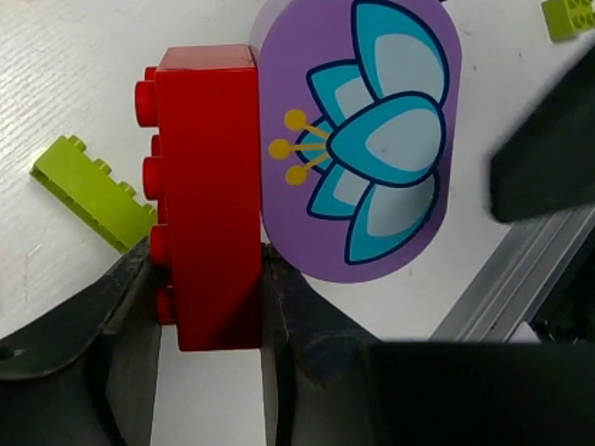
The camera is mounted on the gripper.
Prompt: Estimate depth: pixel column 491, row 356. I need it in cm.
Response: 3.6

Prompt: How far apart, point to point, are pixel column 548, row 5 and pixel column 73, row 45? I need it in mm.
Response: 375

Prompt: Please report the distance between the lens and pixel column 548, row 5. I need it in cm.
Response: 46.3

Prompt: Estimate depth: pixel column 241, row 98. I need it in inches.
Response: 4.2

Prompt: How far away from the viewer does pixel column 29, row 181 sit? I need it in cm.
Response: 26.7

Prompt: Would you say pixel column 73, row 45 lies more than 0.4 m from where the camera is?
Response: Nope.

